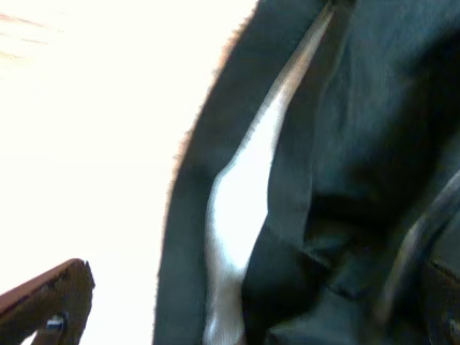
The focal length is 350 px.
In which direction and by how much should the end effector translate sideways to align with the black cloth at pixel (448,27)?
10.2 cm to the right

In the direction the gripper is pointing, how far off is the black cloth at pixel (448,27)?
12.2 cm

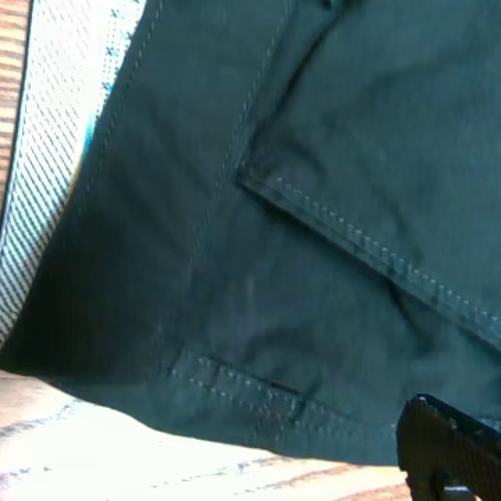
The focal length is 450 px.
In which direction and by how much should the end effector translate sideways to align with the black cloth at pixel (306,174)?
3.6 cm to the right

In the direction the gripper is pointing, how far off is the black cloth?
6.4 cm

